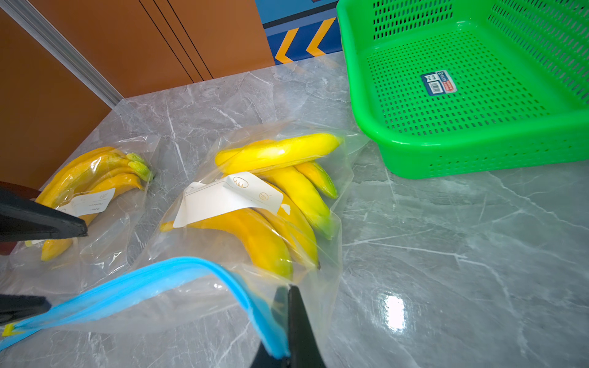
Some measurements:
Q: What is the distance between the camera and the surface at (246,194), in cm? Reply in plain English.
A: It's about 20.6cm away.
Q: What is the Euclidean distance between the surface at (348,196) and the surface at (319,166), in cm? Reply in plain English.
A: They're about 5.3cm apart.
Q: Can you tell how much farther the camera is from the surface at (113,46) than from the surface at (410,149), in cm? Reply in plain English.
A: 43.2cm behind.
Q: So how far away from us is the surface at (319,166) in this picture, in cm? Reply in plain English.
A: Close to 25.3cm.
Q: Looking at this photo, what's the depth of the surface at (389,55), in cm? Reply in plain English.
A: 39.0cm or so.
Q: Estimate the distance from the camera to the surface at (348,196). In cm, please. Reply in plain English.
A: It's roughly 26.3cm from the lens.
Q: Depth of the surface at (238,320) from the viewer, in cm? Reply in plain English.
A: Its depth is about 22.3cm.
